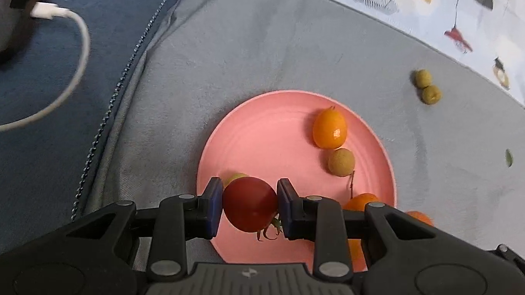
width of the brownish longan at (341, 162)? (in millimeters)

29 millimeters

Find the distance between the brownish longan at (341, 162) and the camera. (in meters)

0.266 meters

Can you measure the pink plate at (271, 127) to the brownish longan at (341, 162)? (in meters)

0.077 meters

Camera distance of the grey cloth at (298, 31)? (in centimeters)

35.9 centimeters

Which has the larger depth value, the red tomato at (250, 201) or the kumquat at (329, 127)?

the kumquat

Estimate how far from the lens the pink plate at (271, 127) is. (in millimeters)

285 millimeters

